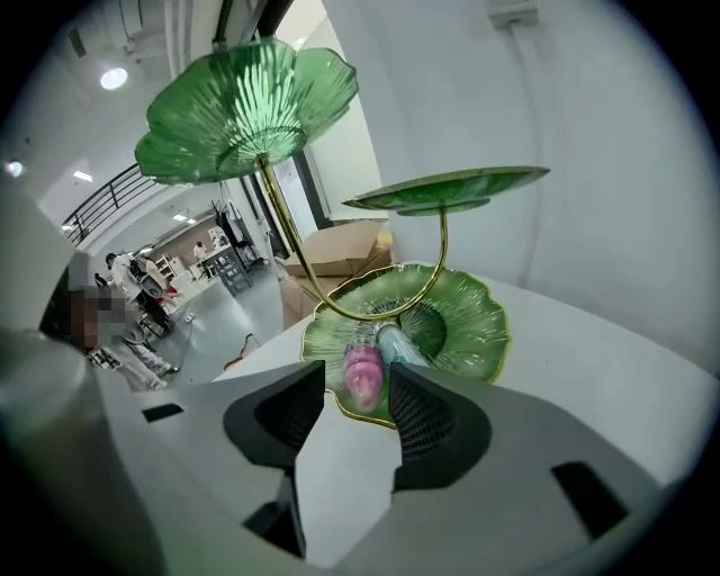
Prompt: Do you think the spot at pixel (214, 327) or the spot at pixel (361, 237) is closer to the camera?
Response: spot at pixel (361, 237)

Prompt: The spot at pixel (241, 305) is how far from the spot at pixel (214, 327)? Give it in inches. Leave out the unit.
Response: 20.1

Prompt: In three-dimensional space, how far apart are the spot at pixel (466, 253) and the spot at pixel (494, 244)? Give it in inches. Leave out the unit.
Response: 2.7

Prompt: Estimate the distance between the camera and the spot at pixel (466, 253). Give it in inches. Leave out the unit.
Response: 14.0

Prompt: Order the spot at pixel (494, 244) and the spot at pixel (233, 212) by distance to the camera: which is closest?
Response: spot at pixel (494, 244)

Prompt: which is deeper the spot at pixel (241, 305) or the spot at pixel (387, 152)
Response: spot at pixel (241, 305)

